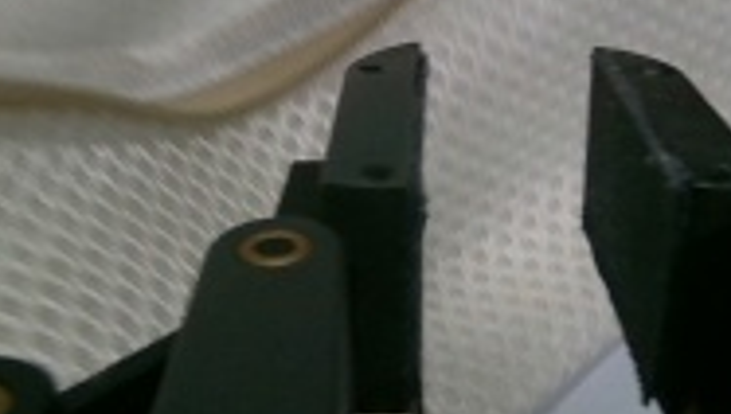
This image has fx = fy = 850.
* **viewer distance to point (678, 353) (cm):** 7.3
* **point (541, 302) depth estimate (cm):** 12.0
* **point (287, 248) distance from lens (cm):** 7.2
